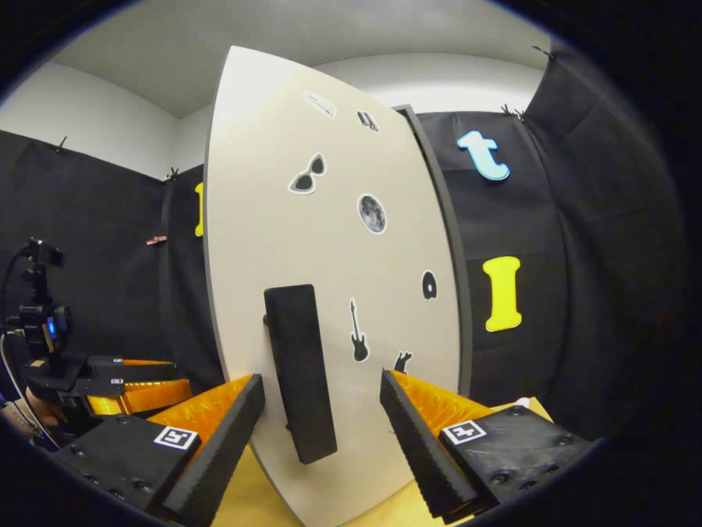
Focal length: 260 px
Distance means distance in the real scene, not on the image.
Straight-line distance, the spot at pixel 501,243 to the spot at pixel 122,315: 100.9 centimeters.
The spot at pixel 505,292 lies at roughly 53.1 centimeters from the camera.
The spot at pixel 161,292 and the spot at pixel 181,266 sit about 12.0 centimeters from each other.
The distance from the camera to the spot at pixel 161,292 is 62.0 centimeters.
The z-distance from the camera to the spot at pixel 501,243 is 54.8 centimeters.
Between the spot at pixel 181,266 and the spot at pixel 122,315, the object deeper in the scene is the spot at pixel 181,266.
